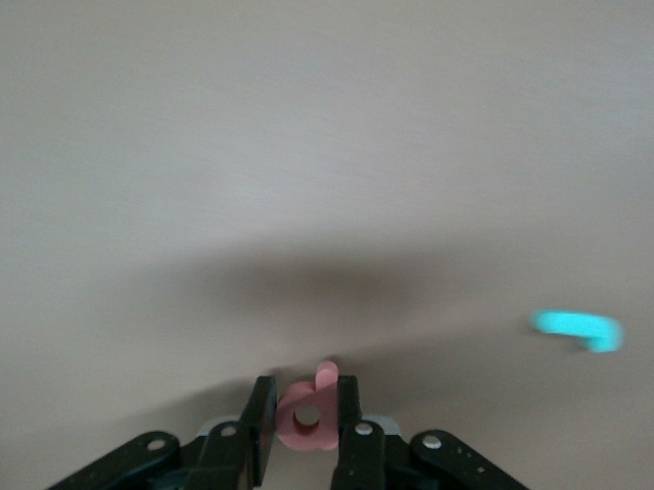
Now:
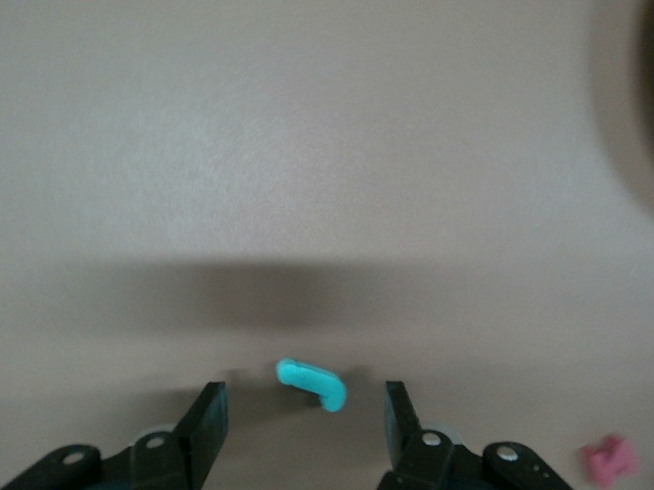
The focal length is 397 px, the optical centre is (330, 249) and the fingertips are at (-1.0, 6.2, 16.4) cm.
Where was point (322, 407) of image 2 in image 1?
[592, 350]
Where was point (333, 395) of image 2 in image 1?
[608, 335]
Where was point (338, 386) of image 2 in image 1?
[613, 325]
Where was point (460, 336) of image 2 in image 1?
out of view
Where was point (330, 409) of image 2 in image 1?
[606, 350]
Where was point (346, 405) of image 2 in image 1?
[626, 344]
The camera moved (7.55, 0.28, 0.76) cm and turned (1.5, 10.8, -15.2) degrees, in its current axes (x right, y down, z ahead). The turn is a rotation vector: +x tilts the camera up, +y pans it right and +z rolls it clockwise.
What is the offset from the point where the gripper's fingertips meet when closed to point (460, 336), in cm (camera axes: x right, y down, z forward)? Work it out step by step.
Same point in image 1: out of view, so can't triangulate
Depth ≈ 19.8 cm
Right of the camera = (x − centre x) × depth / focal length = (460 − 330) × 19.8 / 397 = 6.5 cm
Down from the camera = (y − centre y) × depth / focal length = (336 − 249) × 19.8 / 397 = 4.3 cm
Offset = (right, down, depth) − fingertips = (6.5, 4.3, 19.8) − (-1.0, 6.2, 16.4) = (7.5, -1.9, 3.4) cm
Would closing now pinch that exact spot? no
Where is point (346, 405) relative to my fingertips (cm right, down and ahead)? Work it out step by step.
Same point in image 1: (626, 344)
Lens distortion: small
Without the rotation = (626, 344) rotated by (-1.5, -10.8, 15.2) degrees = (494, 403)
Shift in x = 494 − 346 = 148 px
Pixels from centre = 494 − 330 = 164 px
Depth = (focal length × move right − pixels from centre × move ahead) / shift = (397 × 7.55 − 164 × 0.76) / 148 = (2997.35 − 124.64) / 148 = 2872.71 / 148 = 19.4 cm
Right of the camera = (x − centre x) × depth / focal length = (346 − 330) × 19.4 / 397 = 0.8 cm
Down from the camera = (y − centre y) × depth / focal length = (405 − 249) × 19.4 / 397 = 7.6 cm
Offset = (right, down, depth) − fingertips = (0.8, 7.6, 19.4) − (-1.0, 6.2, 16.4) = (1.8, 1.4, 3.0) cm
Would closing now pinch that exact spot? no
